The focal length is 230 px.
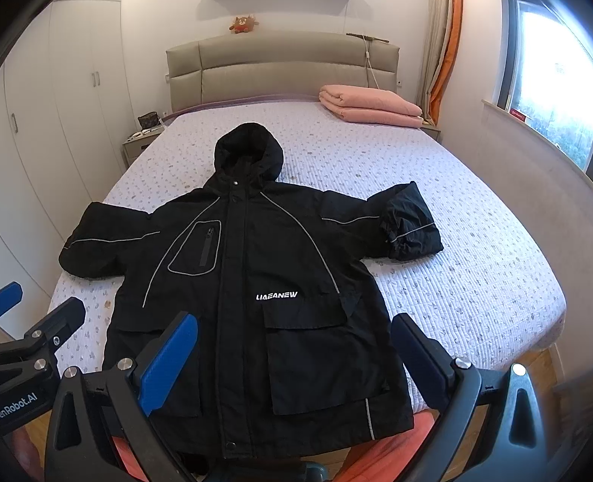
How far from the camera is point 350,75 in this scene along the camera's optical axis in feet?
4.845

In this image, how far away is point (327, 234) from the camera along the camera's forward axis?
0.514 metres

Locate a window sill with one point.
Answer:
(546,140)

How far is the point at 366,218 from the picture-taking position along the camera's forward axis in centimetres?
52.6

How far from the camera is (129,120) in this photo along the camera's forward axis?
154.0cm

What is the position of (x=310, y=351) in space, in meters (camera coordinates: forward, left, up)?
(0.339, -0.022, -0.175)

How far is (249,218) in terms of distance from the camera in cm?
56.0

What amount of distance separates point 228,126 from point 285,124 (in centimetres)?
32.2

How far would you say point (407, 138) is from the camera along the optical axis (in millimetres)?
1119

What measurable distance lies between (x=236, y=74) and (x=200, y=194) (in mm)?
1394

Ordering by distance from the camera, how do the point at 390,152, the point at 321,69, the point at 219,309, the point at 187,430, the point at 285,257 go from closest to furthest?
the point at 187,430 → the point at 219,309 → the point at 285,257 → the point at 390,152 → the point at 321,69

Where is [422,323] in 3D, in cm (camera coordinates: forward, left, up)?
(38.4, -24.8, -16.1)

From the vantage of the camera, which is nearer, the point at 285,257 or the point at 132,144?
the point at 285,257

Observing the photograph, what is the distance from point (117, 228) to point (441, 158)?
1366 millimetres

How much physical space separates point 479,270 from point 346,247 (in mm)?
390

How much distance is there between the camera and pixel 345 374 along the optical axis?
0.312 m

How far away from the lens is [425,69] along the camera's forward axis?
1472 mm

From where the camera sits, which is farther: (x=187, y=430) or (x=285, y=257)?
(x=285, y=257)
